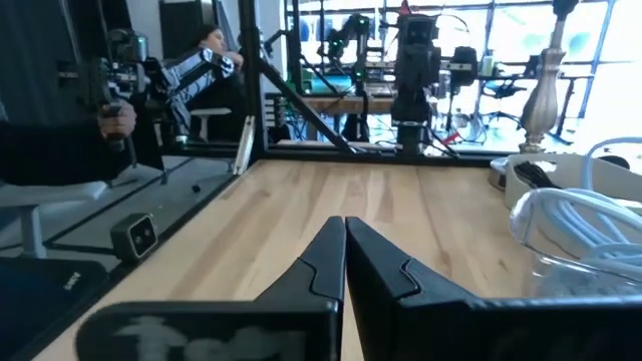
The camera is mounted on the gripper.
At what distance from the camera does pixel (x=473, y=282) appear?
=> 36.8 centimetres
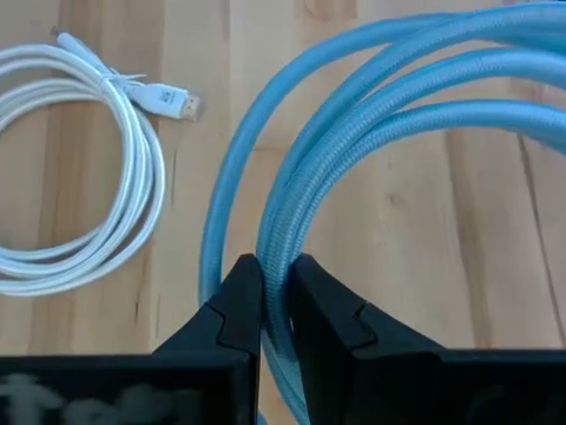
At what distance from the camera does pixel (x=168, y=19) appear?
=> 25.9 centimetres
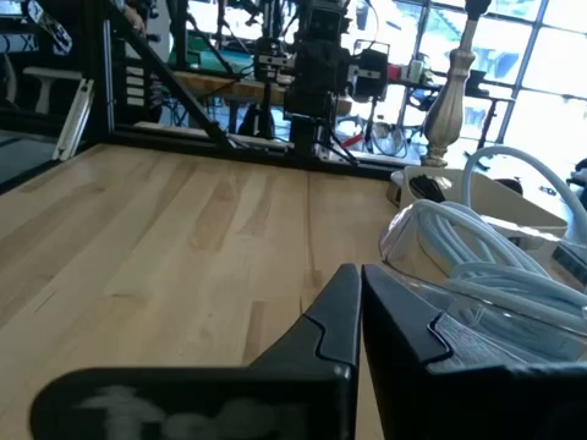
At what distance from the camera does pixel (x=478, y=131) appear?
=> 446.0 centimetres
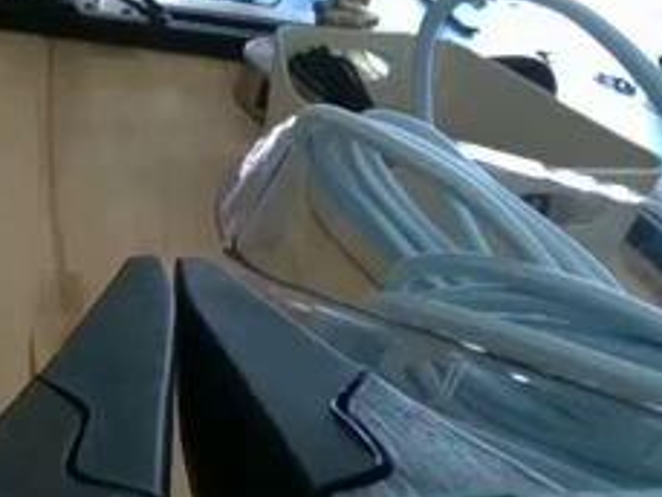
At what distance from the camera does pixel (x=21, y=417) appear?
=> 6.8 centimetres
